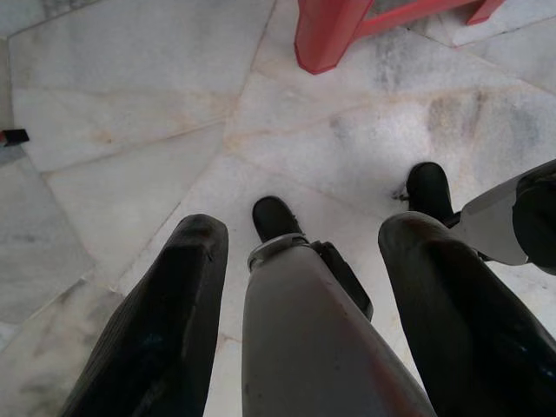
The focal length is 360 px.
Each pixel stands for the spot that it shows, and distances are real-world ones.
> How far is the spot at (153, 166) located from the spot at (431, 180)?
19.2in
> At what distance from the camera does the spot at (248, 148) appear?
24.7in
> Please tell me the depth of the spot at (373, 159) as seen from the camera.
25.0in
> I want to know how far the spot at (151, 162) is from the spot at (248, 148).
6.8in
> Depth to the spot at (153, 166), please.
24.7in
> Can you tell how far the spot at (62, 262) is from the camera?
25.4in
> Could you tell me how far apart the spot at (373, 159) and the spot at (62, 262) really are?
23.4in
